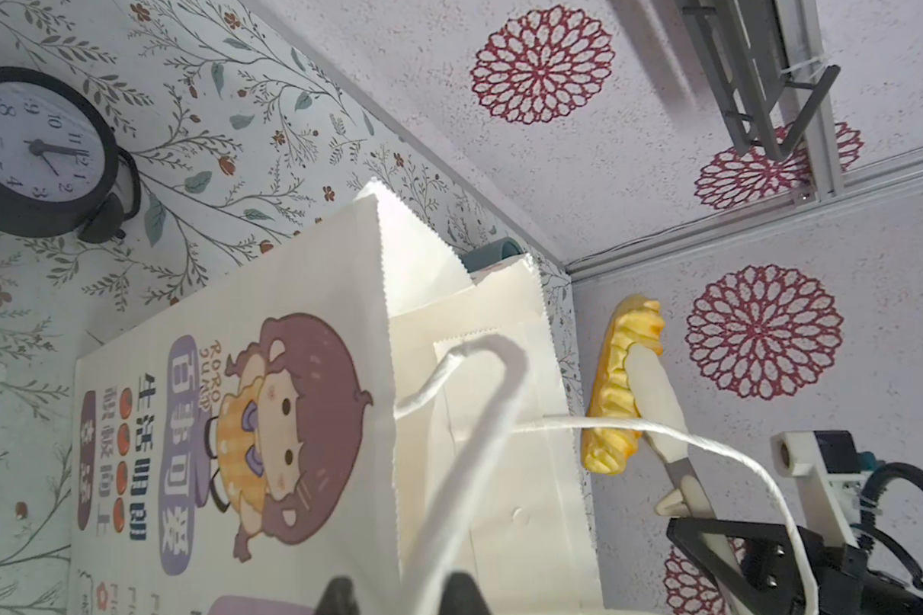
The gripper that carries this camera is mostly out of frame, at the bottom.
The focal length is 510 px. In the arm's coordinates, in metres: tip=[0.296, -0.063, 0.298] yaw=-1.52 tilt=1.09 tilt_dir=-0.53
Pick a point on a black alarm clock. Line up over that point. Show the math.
Black alarm clock: at (27, 150)
Where the gripper would land: (9, 556)
Error right in the image ≈ -0.044 m, ignoring height (the point only appears right of the landing spot because of the viewpoint)
Error up in the image ≈ 0.211 m
Image right, in the arm's axes = (cos(yaw), sin(yaw)) = (cos(-1.52), sin(-1.52)) = (0.051, -0.999)
Image up, in the arm's axes = (-sin(yaw), cos(yaw)) = (0.999, 0.051)
Move = error right × image right + error up × image up = -0.044 × (0.051, -0.999) + 0.211 × (0.999, 0.051) = (0.209, 0.055) m
Target = tip + move = (0.296, -0.063) + (0.209, 0.055) = (0.505, -0.008) m
Distance to move = √(0.209² + 0.055²) = 0.216 m
Already lined up (within 0.02 m)? 0.216 ≥ 0.02, so no
